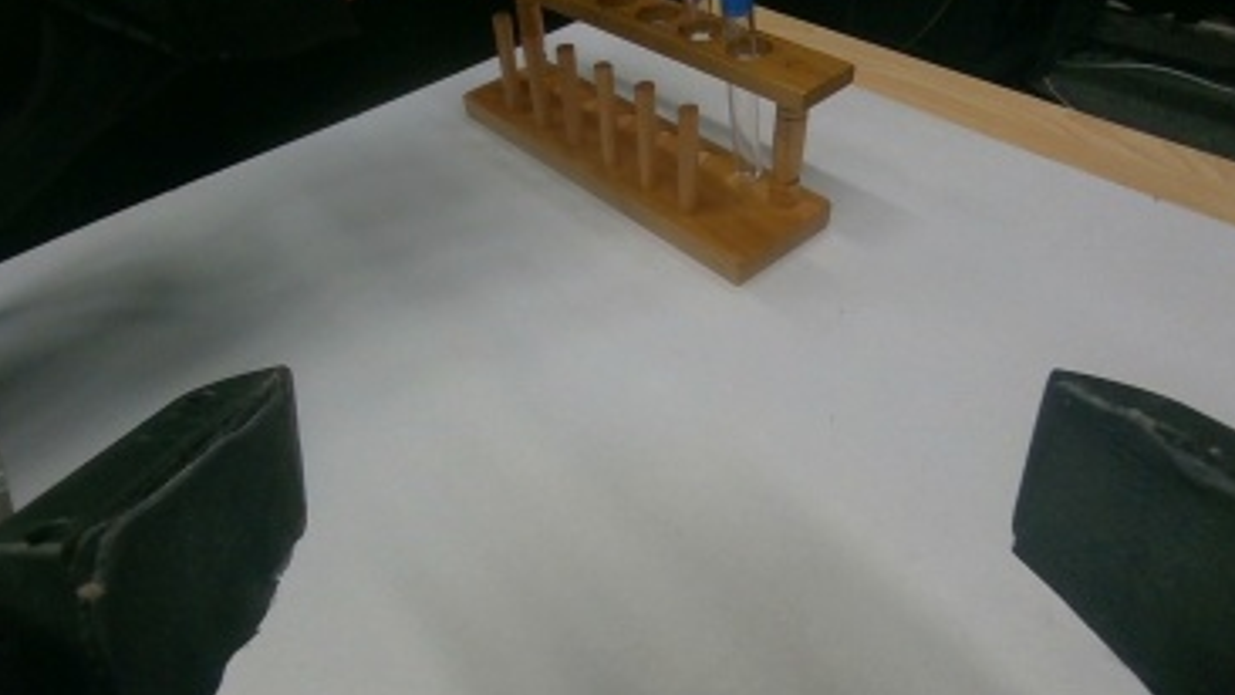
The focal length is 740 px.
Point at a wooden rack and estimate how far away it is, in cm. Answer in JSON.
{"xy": [531, 92], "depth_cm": 43.6}
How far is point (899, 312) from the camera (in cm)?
32.8
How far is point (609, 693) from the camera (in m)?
0.227
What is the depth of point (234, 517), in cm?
7.3
